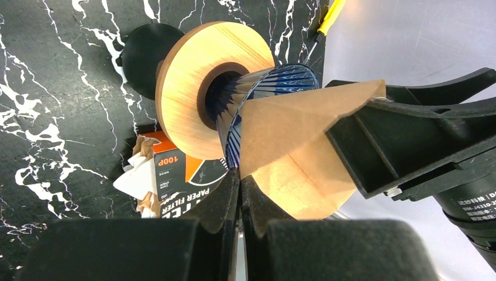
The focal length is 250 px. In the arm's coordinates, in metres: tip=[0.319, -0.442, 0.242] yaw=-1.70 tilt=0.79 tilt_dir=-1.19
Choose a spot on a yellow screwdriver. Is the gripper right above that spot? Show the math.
Yellow screwdriver: at (317, 39)
Spot straight below the gripper: (176, 129)
Error right in the picture ≈ 0.364 m
Error up in the picture ≈ 0.022 m
Picture right, in the arm's axes = (cos(yaw), sin(yaw)) = (cos(-1.70), sin(-1.70)) = (-0.129, -0.992)
Picture up, in the arm's axes = (-sin(yaw), cos(yaw)) = (0.992, -0.129)
Move = error right * picture right + error up * picture up = 0.364 * (-0.129, -0.992) + 0.022 * (0.992, -0.129) = (-0.025, -0.364) m
Goal = tip + move = (0.319, -0.442) + (-0.025, -0.364) = (0.294, -0.806) m
Length of the move = sqrt((-0.025)^2 + (-0.364)^2) = 0.365 m
Lined up (within 0.02 m)? 0.365 >= 0.02, so no
